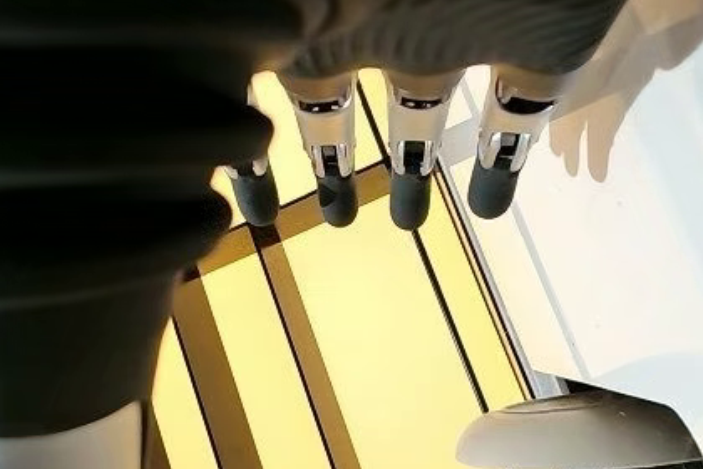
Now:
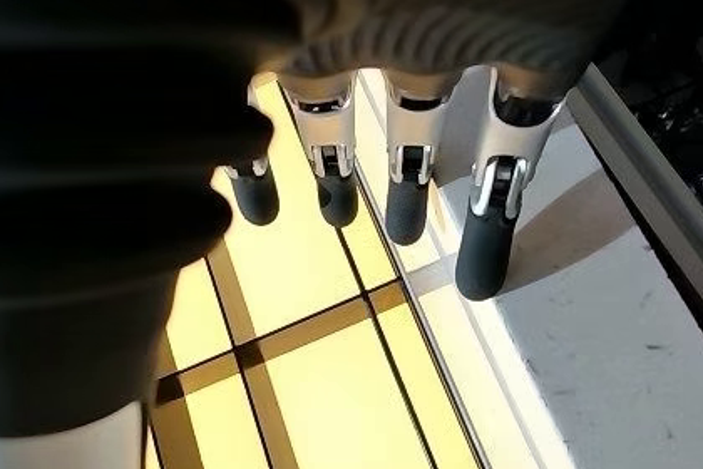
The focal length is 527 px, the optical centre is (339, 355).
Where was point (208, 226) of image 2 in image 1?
on the gripper
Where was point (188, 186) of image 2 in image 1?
on the gripper
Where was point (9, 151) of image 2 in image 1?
on the gripper
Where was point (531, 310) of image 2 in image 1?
out of view
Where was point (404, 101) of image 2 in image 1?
on the gripper
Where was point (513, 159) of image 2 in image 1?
moved
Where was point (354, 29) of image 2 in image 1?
on the gripper
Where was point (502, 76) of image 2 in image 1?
on the gripper
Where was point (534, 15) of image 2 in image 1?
on the gripper
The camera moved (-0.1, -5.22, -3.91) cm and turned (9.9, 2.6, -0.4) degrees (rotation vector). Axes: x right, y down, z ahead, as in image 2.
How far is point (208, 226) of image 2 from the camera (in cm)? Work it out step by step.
Same point in image 1: it moves with the camera, so can't triangulate
Estimated depth ≈ 6.1 cm
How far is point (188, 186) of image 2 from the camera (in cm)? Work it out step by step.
Same point in image 1: it moves with the camera, so can't triangulate
Estimated depth ≈ 5.8 cm
